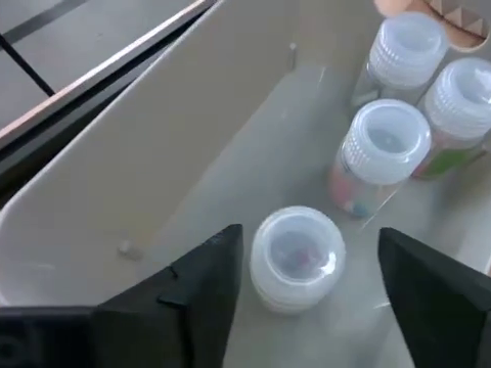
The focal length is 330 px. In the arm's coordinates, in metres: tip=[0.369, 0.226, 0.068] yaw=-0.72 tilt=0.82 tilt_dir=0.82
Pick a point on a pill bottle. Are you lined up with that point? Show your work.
Pill bottle: pixel (297, 255)
Where the gripper would land, going straight down: (312, 254)
Offset right in the picture ≈ -0.006 m
Offset up in the picture ≈ 0.000 m
Picture right, in the arm's axes = (cos(yaw), sin(yaw)) = (cos(-0.72), sin(-0.72)) = (0.752, -0.659)
Picture up, in the arm's axes = (-sin(yaw), cos(yaw)) = (0.659, 0.752)
Move = offset right × picture right + offset up × picture up = -0.006 × (0.752, -0.659) + 0.000 × (0.659, 0.752) = (-0.005, 0.004) m
New position = tip + move = (0.369, 0.226) + (-0.005, 0.004) = (0.364, 0.230) m
Length of the move = √((-0.005)² + 0.004²) = 0.006 m
Lined up (within 0.02 m)? 0.006 < 0.02, so yes
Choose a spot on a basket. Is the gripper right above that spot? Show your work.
Basket: pixel (109, 184)
Where the gripper would land, going straight down: (312, 254)
Offset right in the picture ≈ -0.079 m
Offset up in the picture ≈ 0.028 m
Picture right, in the arm's axes = (cos(yaw), sin(yaw)) = (cos(-0.72), sin(-0.72)) = (0.752, -0.659)
Picture up, in the arm's axes = (-sin(yaw), cos(yaw)) = (0.659, 0.752)
Move = offset right × picture right + offset up × picture up = -0.079 × (0.752, -0.659) + 0.028 × (0.659, 0.752) = (-0.041, 0.073) m
New position = tip + move = (0.369, 0.226) + (-0.041, 0.073) = (0.328, 0.299) m
Length of the move = √((-0.041)² + 0.073²) = 0.084 m
Lined up (within 0.02 m)? 0.084 ≥ 0.02, so no
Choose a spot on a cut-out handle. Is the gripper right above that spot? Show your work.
Cut-out handle: pixel (463, 25)
Where the gripper would land, going straight down: (312, 254)
Offset right in the picture ≈ 0.120 m
Offset up in the picture ≈ 0.180 m
Picture right, in the arm's axes = (cos(yaw), sin(yaw)) = (cos(-0.72), sin(-0.72)) = (0.752, -0.659)
Picture up, in the arm's axes = (-sin(yaw), cos(yaw)) = (0.659, 0.752)
Move = offset right × picture right + offset up × picture up = 0.120 × (0.752, -0.659) + 0.180 × (0.659, 0.752) = (0.209, 0.056) m
New position = tip + move = (0.369, 0.226) + (0.209, 0.056) = (0.578, 0.282) m
Length of the move = √(0.209² + 0.056²) = 0.216 m
Lined up (within 0.02 m)? 0.216 ≥ 0.02, so no
